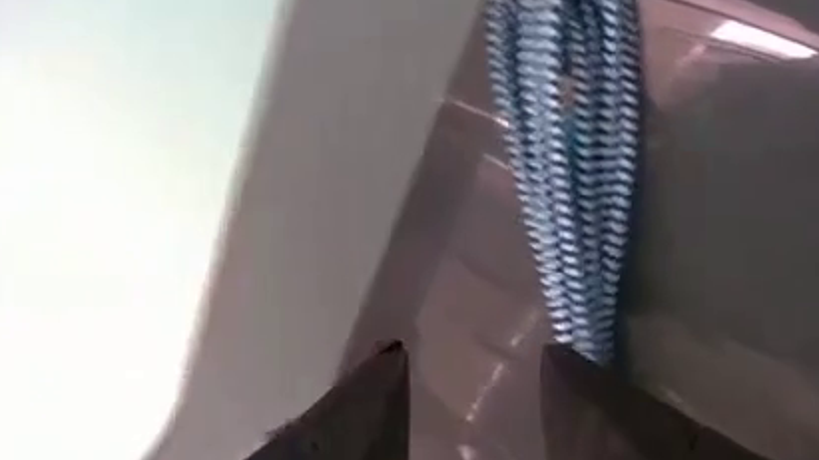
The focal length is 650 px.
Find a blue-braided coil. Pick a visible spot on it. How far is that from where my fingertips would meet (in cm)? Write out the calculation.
Where the fingertips would meet: pixel (477, 369), depth ≈ 11.0 cm
Blue-braided coil: pixel (564, 40), depth ≈ 12.7 cm
Ahead = object depth - fingertip depth = 12.7 - 11.0 = 1.7 cm
Right of the fingertips ≈ 1.9 cm
Down from the fingertips ≈ -6.2 cm
Total distance = sqrt(ahead^2 + right^2 + down^2) = sqrt(1.7^2 + 1.9^2 + (-6.2)^2) = 6.7 cm
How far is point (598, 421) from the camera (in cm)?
7.9
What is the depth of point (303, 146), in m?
0.182
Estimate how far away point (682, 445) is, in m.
0.070
